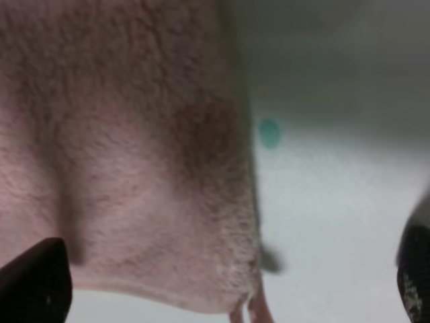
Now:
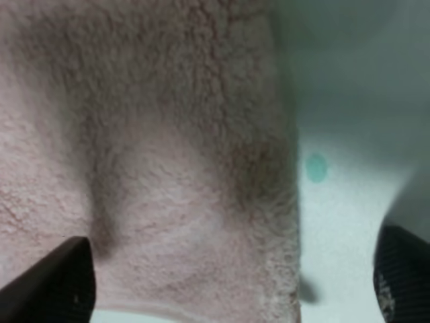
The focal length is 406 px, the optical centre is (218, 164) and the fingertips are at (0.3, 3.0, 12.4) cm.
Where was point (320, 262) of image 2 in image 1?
[280, 231]
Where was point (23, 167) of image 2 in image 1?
out of view
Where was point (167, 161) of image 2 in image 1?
[112, 128]
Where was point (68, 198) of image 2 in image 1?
[15, 173]
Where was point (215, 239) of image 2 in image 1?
[168, 209]
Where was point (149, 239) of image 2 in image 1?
[103, 213]
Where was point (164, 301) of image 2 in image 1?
[123, 276]
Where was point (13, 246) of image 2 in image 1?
out of view
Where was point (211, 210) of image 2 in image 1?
[161, 178]
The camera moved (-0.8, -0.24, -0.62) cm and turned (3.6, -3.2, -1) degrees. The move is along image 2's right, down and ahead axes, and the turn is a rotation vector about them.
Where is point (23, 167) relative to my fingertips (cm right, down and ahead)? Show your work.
Match in image 1: out of view, so can't triangulate
Depth by eye ≈ 14.3 cm
Right of the camera = (x - centre x) * depth / focal length = (23 - 218) * 14.3 / 406 = -6.9 cm
Down from the camera = (y - centre y) * depth / focal length = (167 - 164) * 14.3 / 406 = 0.1 cm
Offset = (right, down, depth) - fingertips = (-6.9, 0.1, 14.3) - (0.3, 3.0, 12.4) = (-7.2, -2.9, 1.9) cm
Between the fingers? no
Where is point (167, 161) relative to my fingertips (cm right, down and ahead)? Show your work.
Match in image 1: (112, 128)
Lens distortion: small
With the camera's turn undone = (112, 128) rotated by (-3.6, 3.2, 1) degrees = (137, 152)
Shift in x = 137 - 167 = -30 px
Pixels from centre = 137 - 218 = -81 px
Depth = (focal length * move right - pixels from centre * move ahead) / shift = (406 * (-0.8) - (-81) * (-0.62)) / (-30) = (-324.8 - 50.22) / (-30) = -375.02 / (-30) = 12.5 cm
Right of the camera = (x - centre x) * depth / focal length = (167 - 218) * 12.5 / 406 = -1.6 cm
Down from the camera = (y - centre y) * depth / focal length = (161 - 164) * 12.5 / 406 = -0.1 cm
Offset = (right, down, depth) - fingertips = (-1.6, -0.1, 12.5) - (0.3, 3.0, 12.4) = (-1.9, -3.1, 0.1) cm
Between the fingers? no
